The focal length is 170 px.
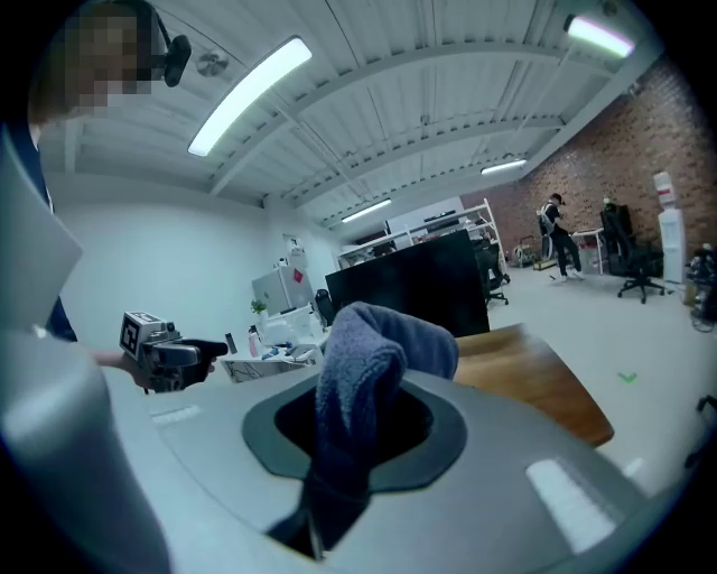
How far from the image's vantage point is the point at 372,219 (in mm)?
4057

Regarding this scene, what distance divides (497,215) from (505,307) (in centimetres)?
302.2

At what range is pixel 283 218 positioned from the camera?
8.830ft

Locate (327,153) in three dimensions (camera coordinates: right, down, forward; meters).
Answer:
(-0.413, -1.605, 1.802)

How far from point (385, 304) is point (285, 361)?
2.742ft

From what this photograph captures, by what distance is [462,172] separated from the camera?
3.319m

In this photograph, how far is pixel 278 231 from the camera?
8.188 ft

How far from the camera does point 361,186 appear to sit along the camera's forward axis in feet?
10.339

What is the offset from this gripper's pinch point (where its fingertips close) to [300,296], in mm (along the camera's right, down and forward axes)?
(-731, 142, 1900)

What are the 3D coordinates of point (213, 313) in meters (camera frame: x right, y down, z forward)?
(-1.571, 0.349, 1.447)

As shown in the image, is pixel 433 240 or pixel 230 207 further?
pixel 230 207

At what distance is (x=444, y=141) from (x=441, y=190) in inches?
70.05

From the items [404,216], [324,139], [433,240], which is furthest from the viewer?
[404,216]

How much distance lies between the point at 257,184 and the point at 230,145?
872mm

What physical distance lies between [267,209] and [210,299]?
1.754 metres

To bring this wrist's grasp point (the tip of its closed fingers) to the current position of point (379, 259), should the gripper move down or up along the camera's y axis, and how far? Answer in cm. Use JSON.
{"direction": "up", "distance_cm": 13.5}

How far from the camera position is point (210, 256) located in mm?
1541

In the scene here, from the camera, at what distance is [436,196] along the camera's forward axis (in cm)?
373.3

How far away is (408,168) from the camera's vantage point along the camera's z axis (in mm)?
2976

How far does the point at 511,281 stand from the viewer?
304.6 centimetres

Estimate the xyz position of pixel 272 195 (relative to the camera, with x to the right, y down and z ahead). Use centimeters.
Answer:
(-150.2, -145.7, 251.6)

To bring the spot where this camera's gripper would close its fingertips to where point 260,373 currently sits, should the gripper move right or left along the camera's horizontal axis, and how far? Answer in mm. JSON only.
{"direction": "left", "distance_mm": 1048}

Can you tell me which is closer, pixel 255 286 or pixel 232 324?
pixel 232 324

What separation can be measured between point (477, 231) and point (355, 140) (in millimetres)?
3443

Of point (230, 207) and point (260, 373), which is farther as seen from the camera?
point (230, 207)

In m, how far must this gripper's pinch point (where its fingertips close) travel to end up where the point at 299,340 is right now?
1.266

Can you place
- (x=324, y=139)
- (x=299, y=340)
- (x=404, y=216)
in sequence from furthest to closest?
(x=404, y=216) → (x=324, y=139) → (x=299, y=340)
